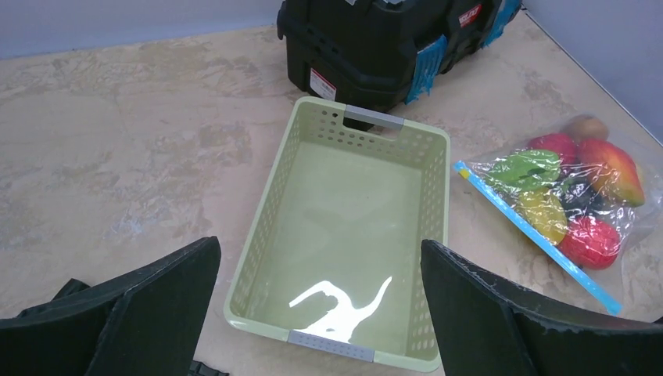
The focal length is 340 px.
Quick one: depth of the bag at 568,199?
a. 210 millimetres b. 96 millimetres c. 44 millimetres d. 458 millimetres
d.
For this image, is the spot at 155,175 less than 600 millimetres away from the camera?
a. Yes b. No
a.
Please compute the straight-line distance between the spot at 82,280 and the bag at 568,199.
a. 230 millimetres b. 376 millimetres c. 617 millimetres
c.
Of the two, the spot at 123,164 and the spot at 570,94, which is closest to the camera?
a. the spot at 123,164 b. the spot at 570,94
a.
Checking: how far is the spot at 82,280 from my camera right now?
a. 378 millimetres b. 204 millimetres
a.
